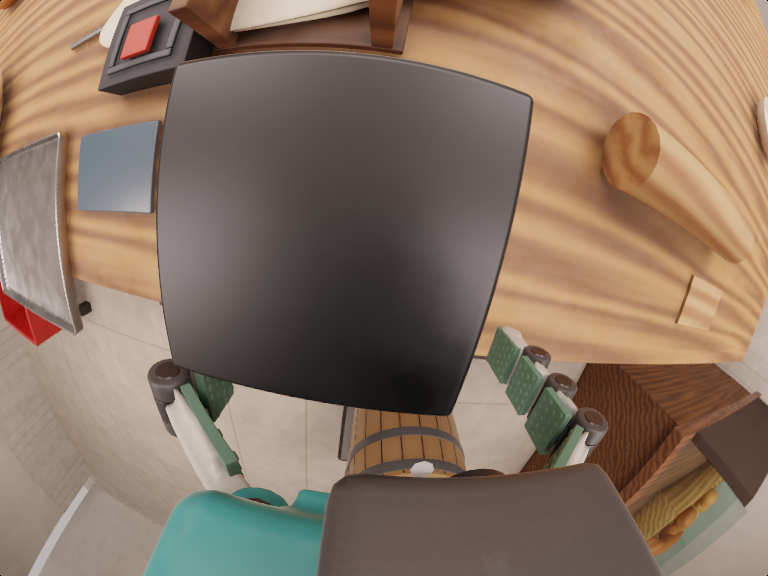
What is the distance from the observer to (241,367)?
0.064m

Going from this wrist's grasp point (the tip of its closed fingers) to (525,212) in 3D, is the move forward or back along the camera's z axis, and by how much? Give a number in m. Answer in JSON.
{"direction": "forward", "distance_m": 0.117}

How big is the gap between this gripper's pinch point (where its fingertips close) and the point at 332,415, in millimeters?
1551

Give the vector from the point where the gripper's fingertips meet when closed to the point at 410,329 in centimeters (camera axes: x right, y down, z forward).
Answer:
(0.3, -1.3, -8.8)

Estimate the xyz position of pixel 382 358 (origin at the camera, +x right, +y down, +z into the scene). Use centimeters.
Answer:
(0.0, 1.6, 6.3)

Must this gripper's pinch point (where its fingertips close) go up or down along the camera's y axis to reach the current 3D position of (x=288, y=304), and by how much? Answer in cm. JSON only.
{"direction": "up", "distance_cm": 1.8}

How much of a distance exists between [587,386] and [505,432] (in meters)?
0.600

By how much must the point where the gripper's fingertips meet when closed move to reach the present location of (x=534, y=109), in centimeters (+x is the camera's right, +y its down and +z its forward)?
(15.1, -20.4, 7.9)

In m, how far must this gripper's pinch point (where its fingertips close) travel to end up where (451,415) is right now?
0.907

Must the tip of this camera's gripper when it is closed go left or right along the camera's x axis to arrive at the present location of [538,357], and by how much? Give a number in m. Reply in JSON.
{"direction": "right", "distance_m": 0.069}

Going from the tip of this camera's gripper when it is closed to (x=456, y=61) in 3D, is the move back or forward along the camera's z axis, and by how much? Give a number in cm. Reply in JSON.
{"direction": "forward", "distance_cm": 6.5}

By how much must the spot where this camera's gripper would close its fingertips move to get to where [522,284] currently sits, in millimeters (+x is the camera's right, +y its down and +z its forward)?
(149, -25, 143)

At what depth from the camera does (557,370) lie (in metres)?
1.431

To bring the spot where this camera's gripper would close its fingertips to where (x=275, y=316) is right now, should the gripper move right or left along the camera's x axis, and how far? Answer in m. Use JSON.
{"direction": "left", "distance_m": 0.026}

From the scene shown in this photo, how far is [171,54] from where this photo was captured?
0.159 m

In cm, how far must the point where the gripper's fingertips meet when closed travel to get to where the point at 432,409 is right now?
8.1

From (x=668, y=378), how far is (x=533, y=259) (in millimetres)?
1776

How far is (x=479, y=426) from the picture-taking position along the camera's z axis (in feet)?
5.109

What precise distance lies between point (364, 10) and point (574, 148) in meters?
0.258

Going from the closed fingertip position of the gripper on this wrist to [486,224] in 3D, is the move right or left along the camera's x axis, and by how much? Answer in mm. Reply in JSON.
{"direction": "right", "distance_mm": 18}
